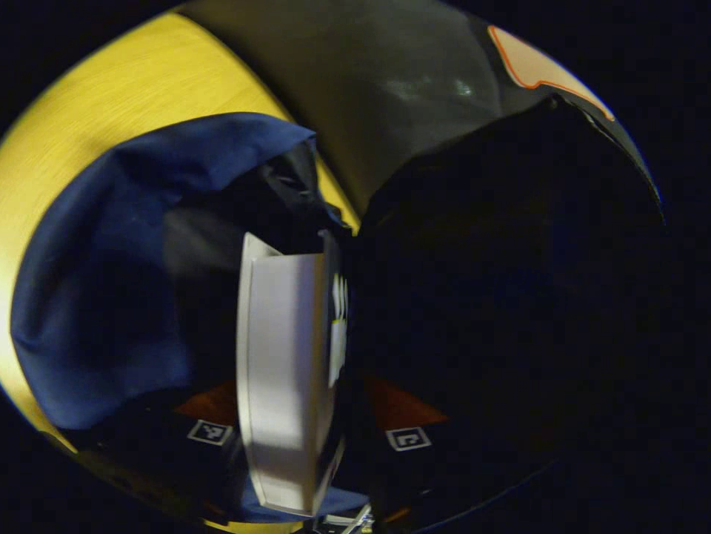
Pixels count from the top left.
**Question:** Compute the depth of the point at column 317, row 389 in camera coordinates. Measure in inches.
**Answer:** 2.6

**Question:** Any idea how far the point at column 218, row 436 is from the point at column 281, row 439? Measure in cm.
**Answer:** 2.4

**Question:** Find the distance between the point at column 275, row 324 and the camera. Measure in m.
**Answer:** 0.071

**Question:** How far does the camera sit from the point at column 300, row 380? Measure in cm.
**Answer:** 6.7

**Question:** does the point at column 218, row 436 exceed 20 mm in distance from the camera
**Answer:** Yes

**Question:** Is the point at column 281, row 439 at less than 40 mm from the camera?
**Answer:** No

